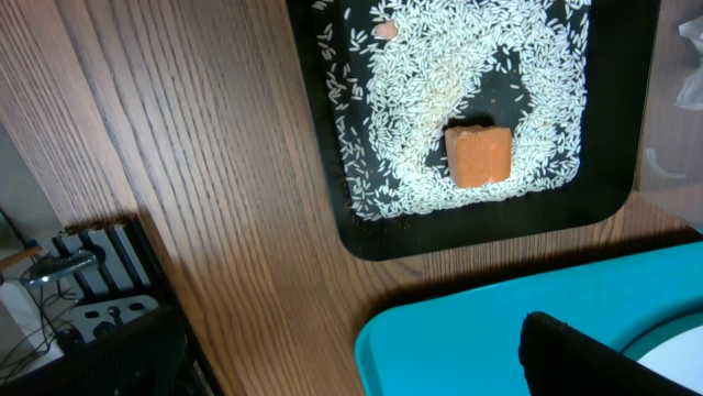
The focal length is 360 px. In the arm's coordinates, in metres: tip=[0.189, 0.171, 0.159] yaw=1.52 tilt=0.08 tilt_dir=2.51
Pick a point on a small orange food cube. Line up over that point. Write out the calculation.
Small orange food cube: pixel (479, 146)
Going straight down, the gripper lands at: (342, 157)
Offset right in the image: about 0.085 m
Offset up in the image: about 0.013 m
Image right, in the arm's axes = (cos(yaw), sin(yaw)) = (cos(1.52), sin(1.52)) = (0.051, 0.999)
Image up, in the arm's axes = (-sin(yaw), cos(yaw)) = (-0.999, 0.051)
Move = offset right * image right + offset up * image up = 0.085 * (0.051, 0.999) + 0.013 * (-0.999, 0.051) = (-0.009, 0.086) m
Target = tip + move = (0.189, 0.171) + (-0.009, 0.086) = (0.180, 0.257) m
Distance to move = sqrt((-0.009)^2 + 0.086^2) = 0.086 m
Lined up before the move (within 0.02 m)? 0.086 >= 0.02, so no
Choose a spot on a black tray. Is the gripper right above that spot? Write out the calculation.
Black tray: pixel (575, 205)
Going straight down, the gripper lands at: (342, 157)
Offset right in the image: about 0.173 m
Offset up in the image: about -0.035 m
Image right, in the arm's axes = (cos(yaw), sin(yaw)) = (cos(1.52), sin(1.52)) = (0.051, 0.999)
Image up, in the arm's axes = (-sin(yaw), cos(yaw)) = (-0.999, 0.051)
Move = offset right * image right + offset up * image up = 0.173 * (0.051, 0.999) + (-0.035) * (-0.999, 0.051) = (0.044, 0.171) m
Target = tip + move = (0.189, 0.171) + (0.044, 0.171) = (0.233, 0.342) m
Distance to move = sqrt(0.044^2 + 0.171^2) = 0.177 m
Lined up (within 0.02 m)? 0.177 >= 0.02, so no
